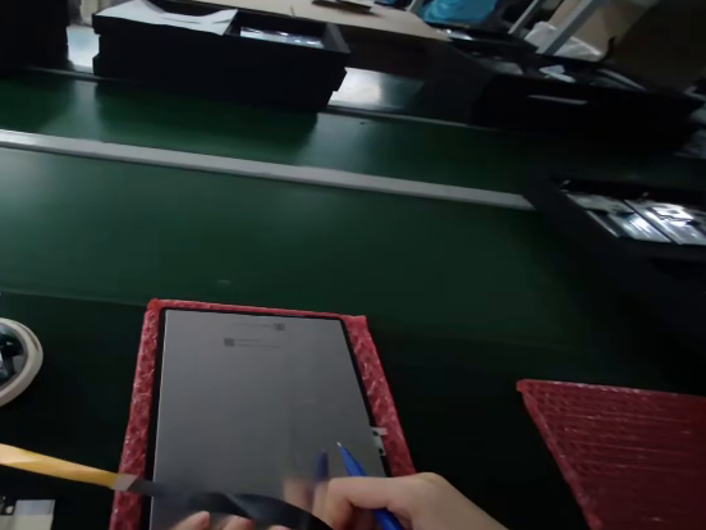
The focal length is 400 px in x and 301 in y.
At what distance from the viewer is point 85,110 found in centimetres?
77.2

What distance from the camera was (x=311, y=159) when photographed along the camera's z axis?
1.583 m

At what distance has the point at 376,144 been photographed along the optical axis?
5.005 ft

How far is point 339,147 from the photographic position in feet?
5.083

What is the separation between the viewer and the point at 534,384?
42.0 centimetres

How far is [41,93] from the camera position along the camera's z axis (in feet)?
2.383

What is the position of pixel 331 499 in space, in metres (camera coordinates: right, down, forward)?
(-0.010, 0.172, 0.222)

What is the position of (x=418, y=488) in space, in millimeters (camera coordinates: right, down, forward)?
(32, 152, 224)

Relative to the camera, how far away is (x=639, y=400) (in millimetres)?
462

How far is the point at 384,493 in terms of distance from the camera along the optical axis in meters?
0.221

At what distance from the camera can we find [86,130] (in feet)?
2.483

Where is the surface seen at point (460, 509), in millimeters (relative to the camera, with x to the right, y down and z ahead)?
(49, 156, 217)
